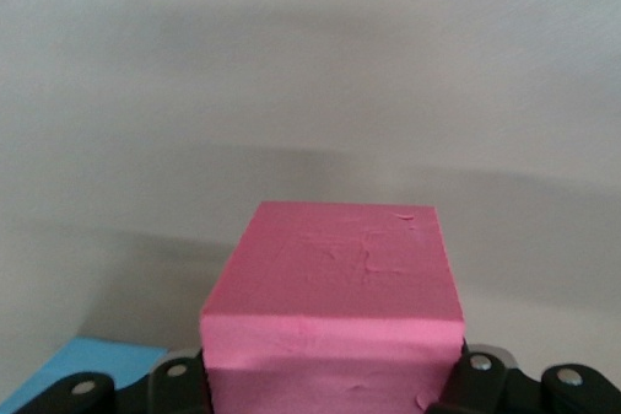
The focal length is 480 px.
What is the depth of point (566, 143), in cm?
23.2
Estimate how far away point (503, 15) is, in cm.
22.0
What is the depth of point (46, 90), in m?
0.250
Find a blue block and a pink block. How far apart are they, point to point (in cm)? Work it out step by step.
Blue block: pixel (128, 363), depth ≈ 27.2 cm
Pink block: pixel (333, 326), depth ≈ 10.5 cm
Difference in the image plane ≈ 15.8 cm
Depth difference = 27.2 − 10.5 = 16.7 cm
Total distance = √(difference in the image plane² + depth difference²) = √(15.8² + 16.7²) = 23.0 cm
